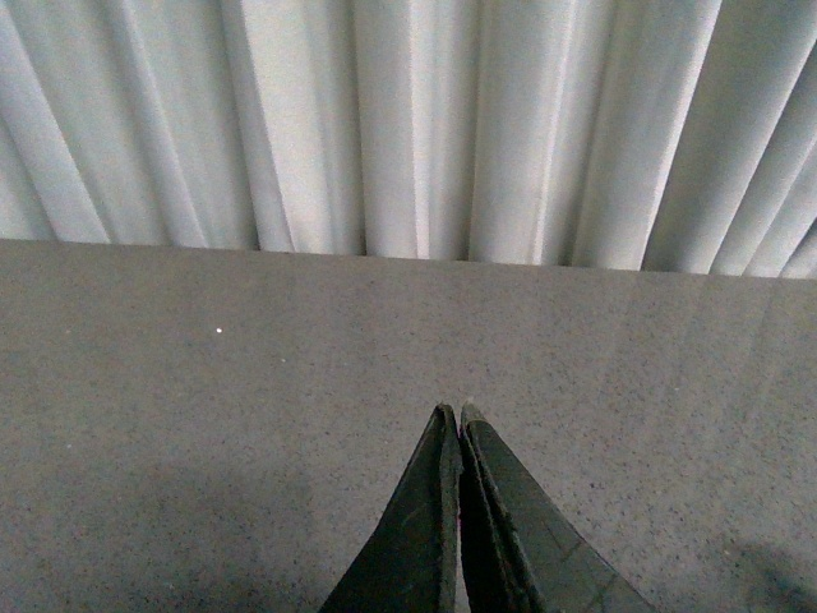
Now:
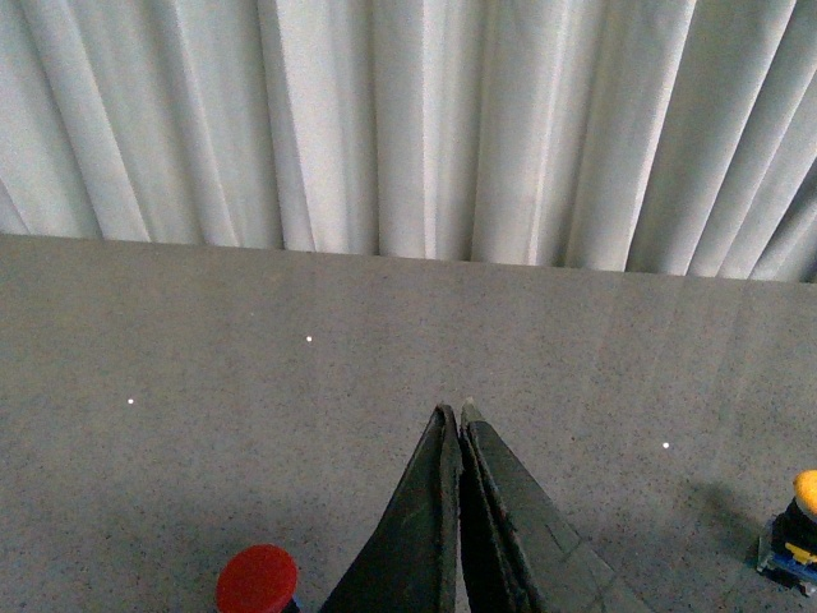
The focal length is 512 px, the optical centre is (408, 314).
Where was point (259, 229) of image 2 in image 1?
[230, 227]
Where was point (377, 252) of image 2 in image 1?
[363, 251]
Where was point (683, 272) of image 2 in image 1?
[706, 271]
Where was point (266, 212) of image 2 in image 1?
[238, 211]
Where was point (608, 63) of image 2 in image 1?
[625, 35]
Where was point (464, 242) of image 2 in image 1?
[460, 239]
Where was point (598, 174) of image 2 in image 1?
[611, 164]
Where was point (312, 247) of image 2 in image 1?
[290, 246]
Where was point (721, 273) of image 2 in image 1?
[749, 271]
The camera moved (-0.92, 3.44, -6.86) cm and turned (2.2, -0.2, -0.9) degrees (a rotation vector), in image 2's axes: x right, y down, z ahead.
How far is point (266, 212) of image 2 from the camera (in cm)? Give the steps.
Same point in image 1: (238, 211)
Lens distortion: small
Corrected for the turn = (238, 211) rotated by (-2.2, 0.2, 0.9) degrees = (243, 229)
Disparity in x = 243 − 266 = -23 px
Pixels from centre = 243 − 408 = -165 px
Depth = (focal length × move right − pixels from centre × move ahead) ÷ disparity = (512 × (-0.92) − (-165) × (-6.86)) ÷ (-23) = (-471.04 − 1131.9) ÷ (-23) = -1602.94 ÷ (-23) = 69.7 cm
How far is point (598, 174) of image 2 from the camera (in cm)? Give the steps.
Same point in image 1: (611, 164)
Lens distortion: small
Corrected for the turn = (611, 164) rotated by (-2.2, 0.2, 0.9) degrees = (613, 188)
Disparity in x = 613 − 598 = 15 px
Pixels from centre = 613 − 408 = 205 px
Depth = (focal length × move right − pixels from centre × move ahead) ÷ disparity = (512 × (-0.92) − 205 × (-6.86)) ÷ 15 = (-471.04 − (-1406.3)) ÷ 15 = 935.26 ÷ 15 = 62.4 cm
